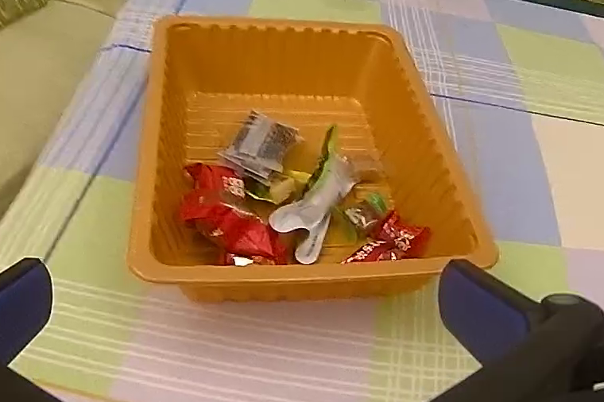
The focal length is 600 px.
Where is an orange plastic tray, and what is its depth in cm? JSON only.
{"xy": [311, 78], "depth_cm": 53.0}
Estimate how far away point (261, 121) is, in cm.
46.4
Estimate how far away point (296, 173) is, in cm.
43.9
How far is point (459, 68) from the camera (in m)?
0.597
